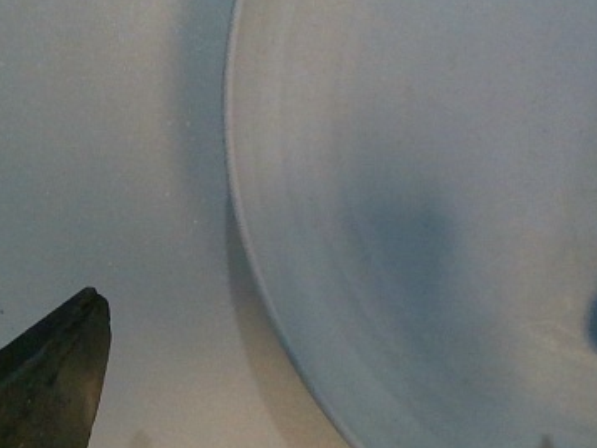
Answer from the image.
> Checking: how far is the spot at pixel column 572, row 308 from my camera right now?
14.5 cm
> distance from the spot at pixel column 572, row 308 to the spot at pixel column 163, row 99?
10.1 cm
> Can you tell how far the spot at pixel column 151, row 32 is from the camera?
14.8 cm
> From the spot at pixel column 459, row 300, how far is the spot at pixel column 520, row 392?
2.4 cm
